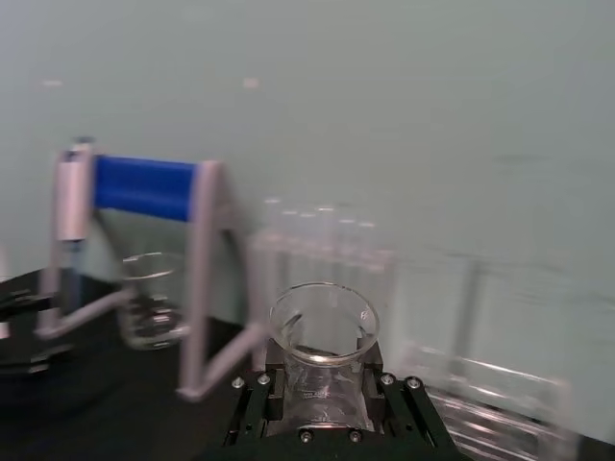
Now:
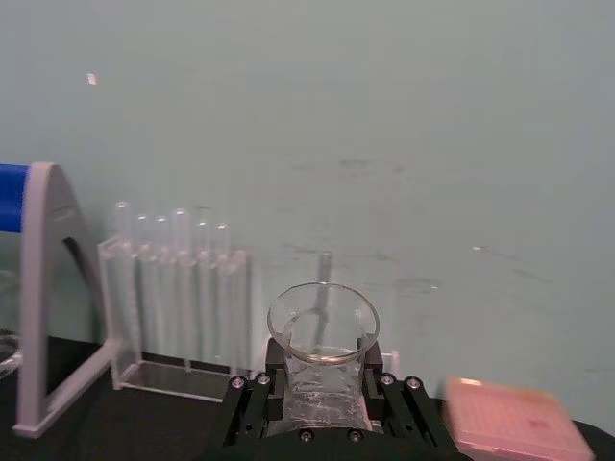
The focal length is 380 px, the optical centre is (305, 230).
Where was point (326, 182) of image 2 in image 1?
[482, 180]
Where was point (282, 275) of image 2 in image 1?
[424, 278]
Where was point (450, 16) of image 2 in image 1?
out of view
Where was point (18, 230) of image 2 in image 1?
[186, 220]
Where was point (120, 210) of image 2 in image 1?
[271, 205]
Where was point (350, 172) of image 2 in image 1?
[513, 169]
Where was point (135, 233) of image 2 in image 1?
[283, 228]
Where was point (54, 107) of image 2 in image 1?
[218, 111]
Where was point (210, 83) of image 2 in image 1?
[360, 78]
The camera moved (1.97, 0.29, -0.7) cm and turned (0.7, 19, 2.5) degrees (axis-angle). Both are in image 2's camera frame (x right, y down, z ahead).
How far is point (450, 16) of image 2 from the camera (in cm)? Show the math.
In image 1: out of view, so can't triangulate
Estimated depth ~ 34.9 cm
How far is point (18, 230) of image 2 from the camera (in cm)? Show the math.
In image 1: (186, 220)
Lens distortion: small
With the camera's turn undone = (186, 220) rotated by (-0.7, -19, -2.5) degrees = (25, 233)
Parallax in x = 25 - 18 = 7 px, too small to triangulate
Estimated depth ~ 38.3 cm
